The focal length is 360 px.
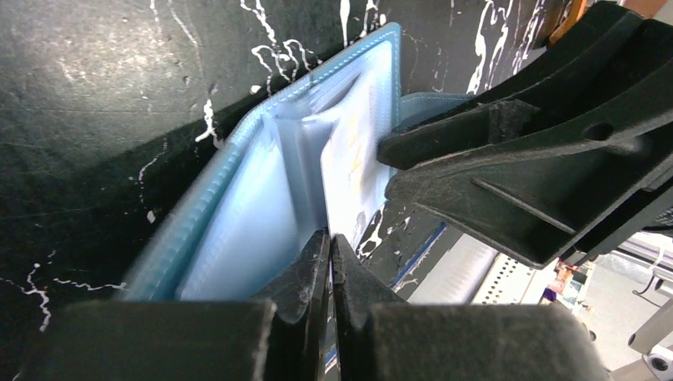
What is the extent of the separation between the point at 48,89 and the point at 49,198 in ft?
0.081

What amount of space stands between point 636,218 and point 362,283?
0.427 feet

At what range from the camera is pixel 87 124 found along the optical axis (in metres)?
0.083

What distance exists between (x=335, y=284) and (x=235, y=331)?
0.198 ft

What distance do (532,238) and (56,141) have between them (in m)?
0.173

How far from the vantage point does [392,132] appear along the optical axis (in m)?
0.183

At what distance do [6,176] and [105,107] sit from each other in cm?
2.4

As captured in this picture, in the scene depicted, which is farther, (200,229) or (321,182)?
(321,182)

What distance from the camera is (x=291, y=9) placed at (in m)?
0.115

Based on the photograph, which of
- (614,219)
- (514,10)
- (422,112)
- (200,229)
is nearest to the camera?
(200,229)

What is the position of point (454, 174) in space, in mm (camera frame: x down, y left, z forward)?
(-6, -48, 147)

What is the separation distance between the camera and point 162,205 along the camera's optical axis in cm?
10.6

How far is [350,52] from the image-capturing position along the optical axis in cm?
13.6

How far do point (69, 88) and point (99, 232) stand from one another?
3.7cm

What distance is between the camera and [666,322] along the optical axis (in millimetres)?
683

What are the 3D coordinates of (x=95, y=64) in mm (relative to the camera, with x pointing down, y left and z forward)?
(-28, 54, 79)

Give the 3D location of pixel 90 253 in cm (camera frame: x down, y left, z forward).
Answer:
(1.7, 6.5, 9.4)

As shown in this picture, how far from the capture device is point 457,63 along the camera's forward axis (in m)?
0.234

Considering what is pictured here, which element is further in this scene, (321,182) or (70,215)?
(321,182)

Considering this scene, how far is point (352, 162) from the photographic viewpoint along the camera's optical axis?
0.151 meters

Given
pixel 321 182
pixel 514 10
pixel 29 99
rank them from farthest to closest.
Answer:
1. pixel 514 10
2. pixel 321 182
3. pixel 29 99

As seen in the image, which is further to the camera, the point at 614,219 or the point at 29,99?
the point at 614,219

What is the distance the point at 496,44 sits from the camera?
0.916 feet
